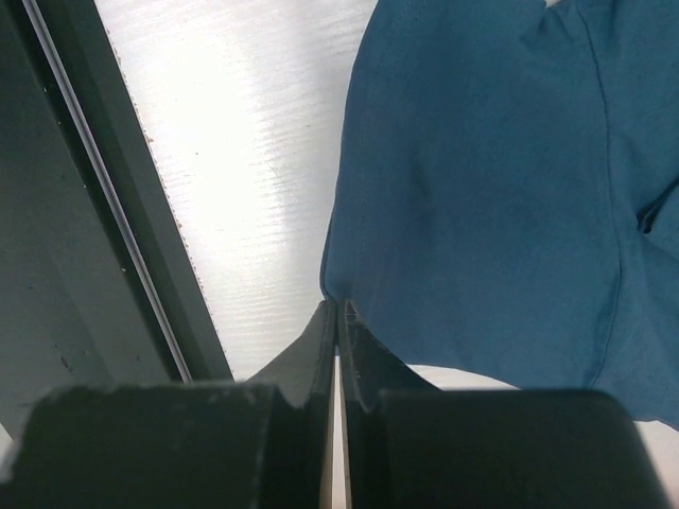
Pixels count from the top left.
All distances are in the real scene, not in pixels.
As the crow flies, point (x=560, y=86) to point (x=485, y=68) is 33 millimeters.
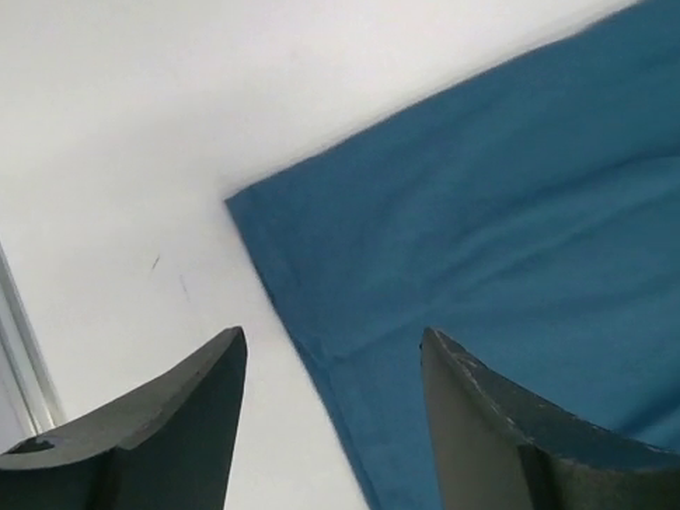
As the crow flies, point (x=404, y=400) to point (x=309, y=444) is 72 millimeters.
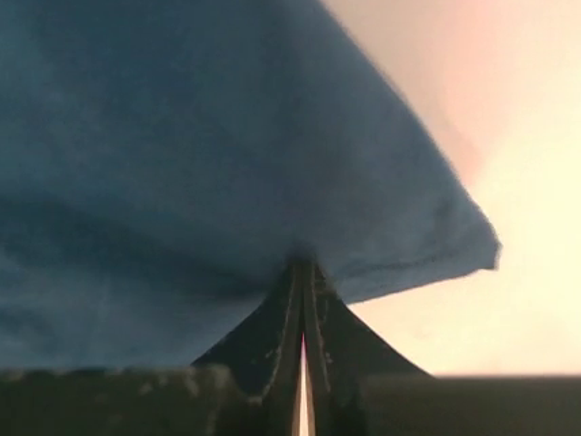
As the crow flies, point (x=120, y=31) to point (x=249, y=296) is 77 millimeters.
